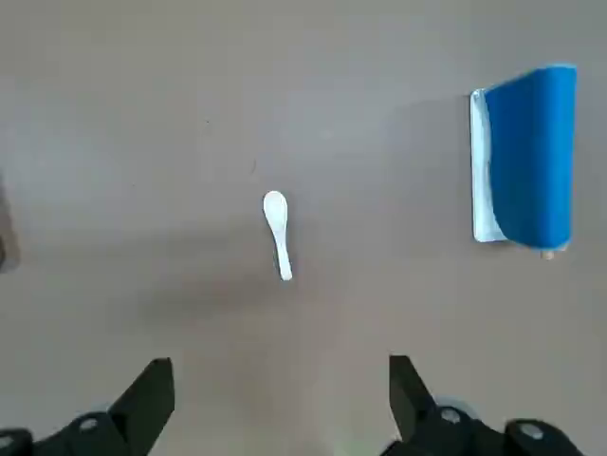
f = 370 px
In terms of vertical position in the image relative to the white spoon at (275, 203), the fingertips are further down.
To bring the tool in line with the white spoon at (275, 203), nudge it left.
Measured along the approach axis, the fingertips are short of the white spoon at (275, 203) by 0.426 m.
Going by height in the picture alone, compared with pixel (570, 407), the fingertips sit higher.
